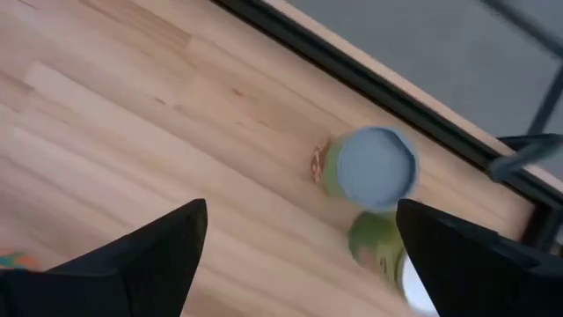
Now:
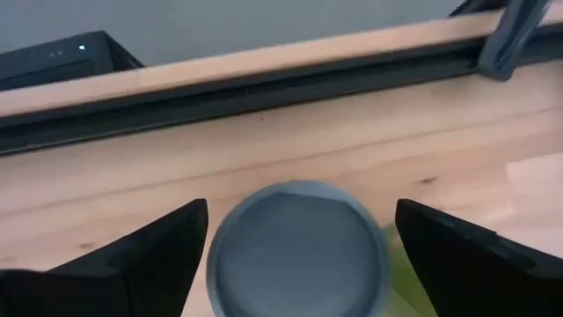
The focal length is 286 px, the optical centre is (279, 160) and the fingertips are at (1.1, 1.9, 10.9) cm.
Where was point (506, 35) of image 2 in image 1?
[509, 162]
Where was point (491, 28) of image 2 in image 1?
[505, 154]
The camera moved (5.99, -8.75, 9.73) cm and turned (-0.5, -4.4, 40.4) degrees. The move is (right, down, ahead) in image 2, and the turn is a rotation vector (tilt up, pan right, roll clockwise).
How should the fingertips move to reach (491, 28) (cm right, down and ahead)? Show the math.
In image 1: (505, 154)
Lens distortion: small, but the point shifts too little to triangulate reliably
Estimated depth ~ 19.1 cm
Right of the camera ~ 14.4 cm
Down from the camera ~ -8.9 cm
Offset = (right, down, depth) - fingertips = (14.4, -8.9, 19.1) - (1.1, 1.9, 10.9) = (13.3, -10.8, 8.2) cm
Between the fingers? no
